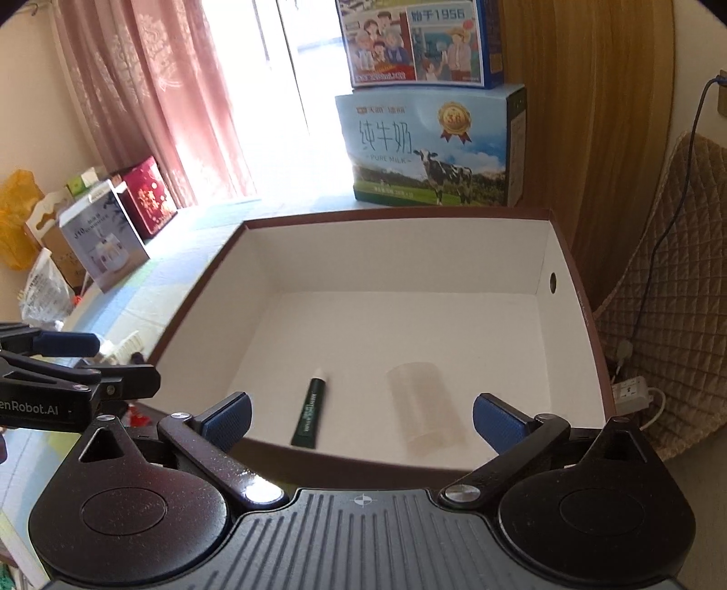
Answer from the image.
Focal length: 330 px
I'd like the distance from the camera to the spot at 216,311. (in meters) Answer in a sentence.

The depth of the spot at 216,311 is 0.336 meters.

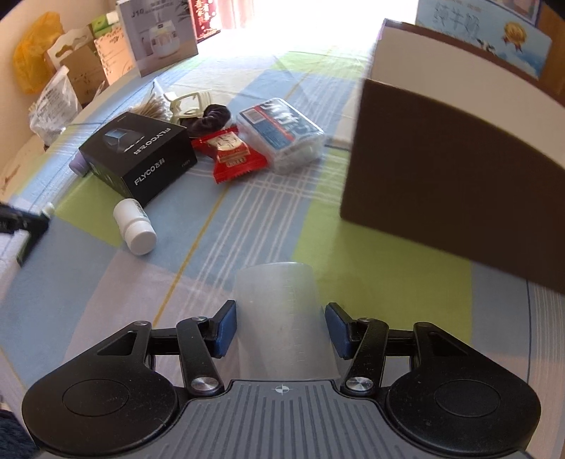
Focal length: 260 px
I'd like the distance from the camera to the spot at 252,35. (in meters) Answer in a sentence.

The depth of the spot at 252,35 is 0.487 meters.

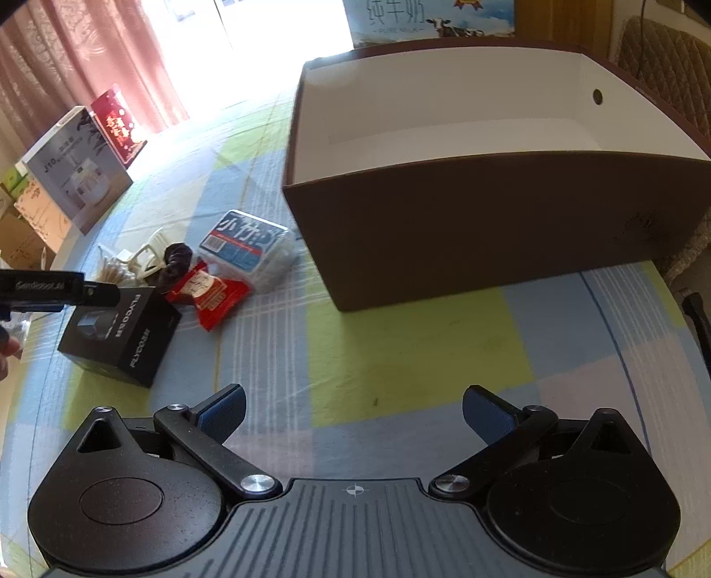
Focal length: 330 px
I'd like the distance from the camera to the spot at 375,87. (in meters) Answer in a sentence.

The depth of the spot at 375,87 is 0.311 meters.

